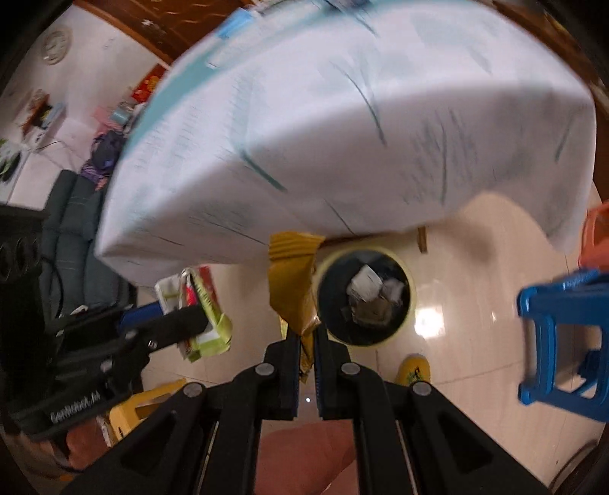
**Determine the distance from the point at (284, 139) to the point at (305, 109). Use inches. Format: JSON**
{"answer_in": 1.0}

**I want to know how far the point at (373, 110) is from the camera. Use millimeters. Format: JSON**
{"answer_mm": 109}

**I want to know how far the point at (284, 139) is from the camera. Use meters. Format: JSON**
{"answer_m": 0.132}

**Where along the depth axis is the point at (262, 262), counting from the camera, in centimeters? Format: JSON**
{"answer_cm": 91.2}

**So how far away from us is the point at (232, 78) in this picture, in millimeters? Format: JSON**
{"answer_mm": 187}

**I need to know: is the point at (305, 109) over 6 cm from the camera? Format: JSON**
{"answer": true}

